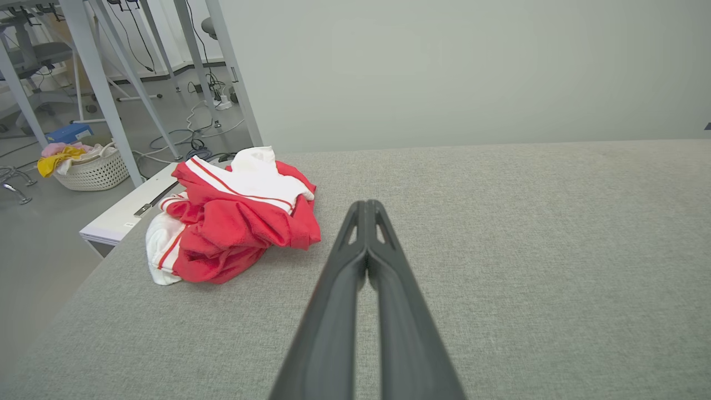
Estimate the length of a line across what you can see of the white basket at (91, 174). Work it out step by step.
Actual span ≈ 12.9 cm
Edges: (84, 160), (100, 190)
Apparent span = √((100 − 84)² + (190 − 160)²) = 34 px
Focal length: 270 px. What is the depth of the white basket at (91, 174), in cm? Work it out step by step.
Depth = focal length × actual span ÷ apparent span = 270 × 12.9 ÷ 34 = 102.4 cm
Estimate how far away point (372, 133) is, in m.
0.695
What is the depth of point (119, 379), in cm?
20.4
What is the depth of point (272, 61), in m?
0.603
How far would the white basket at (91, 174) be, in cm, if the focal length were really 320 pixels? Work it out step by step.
Depth = focal length × actual span ÷ apparent span = 320 × 12.9 ÷ 34 = 121.4 cm
